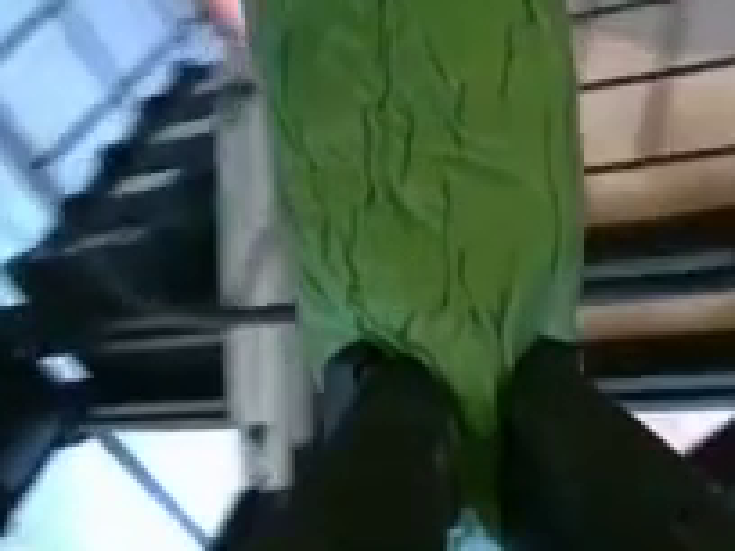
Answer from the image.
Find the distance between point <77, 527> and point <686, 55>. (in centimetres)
191.0

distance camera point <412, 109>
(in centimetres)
10.3

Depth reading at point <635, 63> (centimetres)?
34.6

